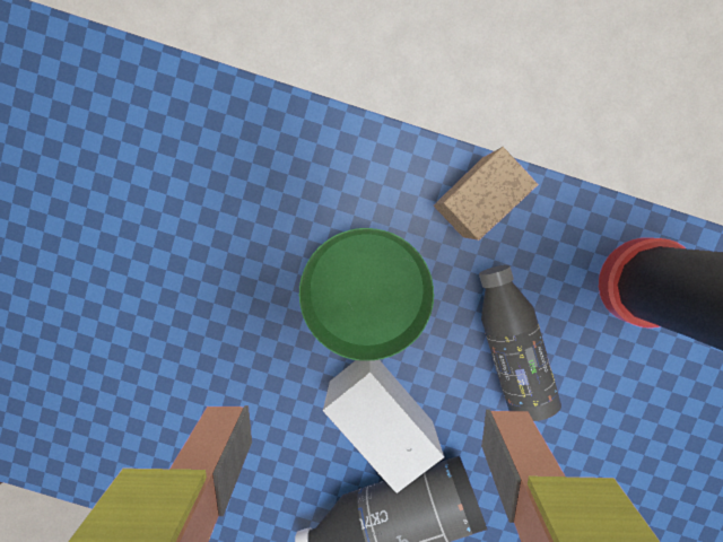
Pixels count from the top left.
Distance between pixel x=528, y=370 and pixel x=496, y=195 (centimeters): 16.6
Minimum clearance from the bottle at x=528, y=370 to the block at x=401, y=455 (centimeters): 7.7
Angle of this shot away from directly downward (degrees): 7
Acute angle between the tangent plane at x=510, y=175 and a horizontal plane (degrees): 0
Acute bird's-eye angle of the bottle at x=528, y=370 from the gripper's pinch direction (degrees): 71
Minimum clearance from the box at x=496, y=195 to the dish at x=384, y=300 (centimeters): 4.4
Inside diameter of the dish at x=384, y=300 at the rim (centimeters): 12.7
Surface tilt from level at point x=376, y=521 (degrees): 40
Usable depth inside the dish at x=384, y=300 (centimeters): 2.8
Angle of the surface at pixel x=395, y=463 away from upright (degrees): 90
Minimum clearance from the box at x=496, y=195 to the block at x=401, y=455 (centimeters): 15.2
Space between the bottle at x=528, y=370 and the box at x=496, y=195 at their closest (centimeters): 3.7
